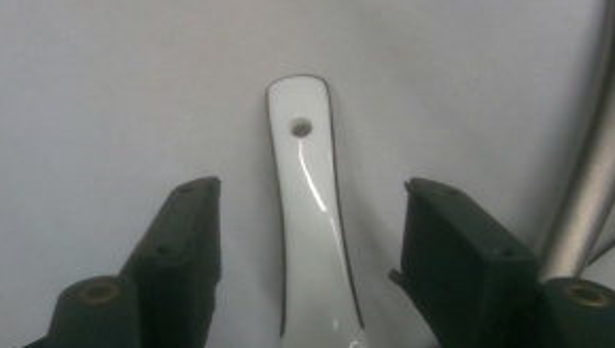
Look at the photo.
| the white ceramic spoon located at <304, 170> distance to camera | 12 centimeters. |
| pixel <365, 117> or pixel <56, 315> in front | Pixel <56, 315>. |
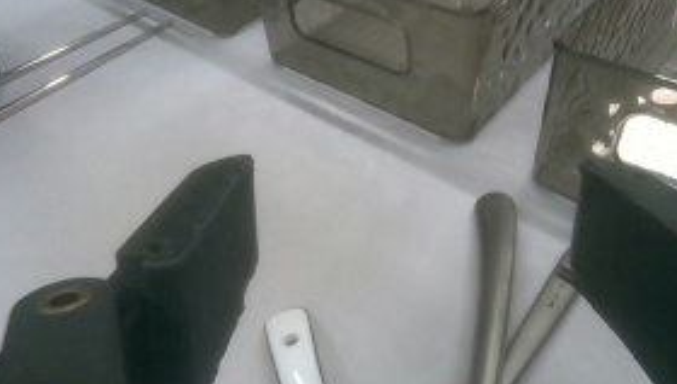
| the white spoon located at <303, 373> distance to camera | 19 centimeters. |
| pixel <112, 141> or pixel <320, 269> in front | Pixel <320, 269>. |
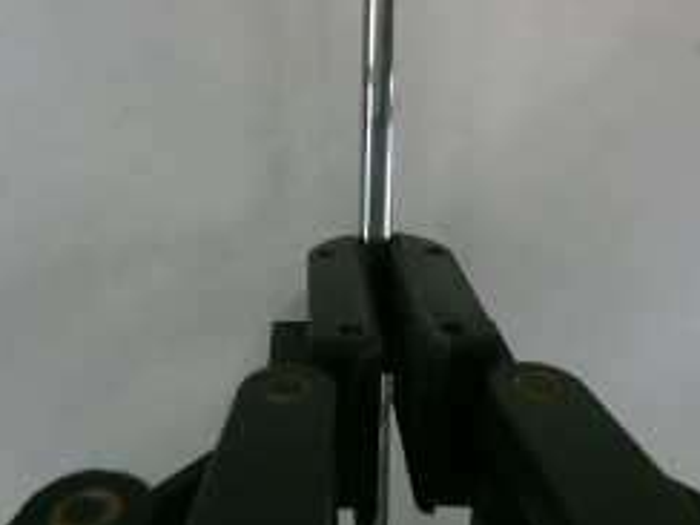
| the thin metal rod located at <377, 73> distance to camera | 12 centimeters. |
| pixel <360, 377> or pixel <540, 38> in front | Pixel <360, 377>. |
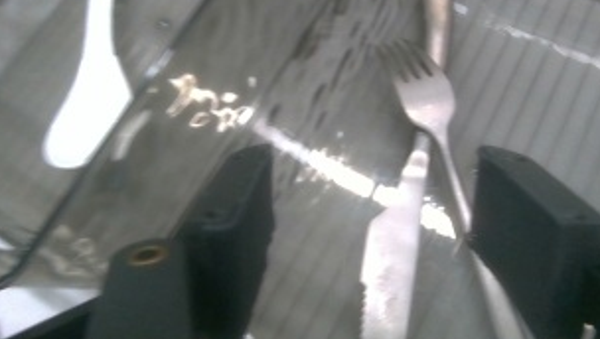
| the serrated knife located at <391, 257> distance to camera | 16 centimeters. |
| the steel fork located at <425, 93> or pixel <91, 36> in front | The steel fork located at <425, 93>. |
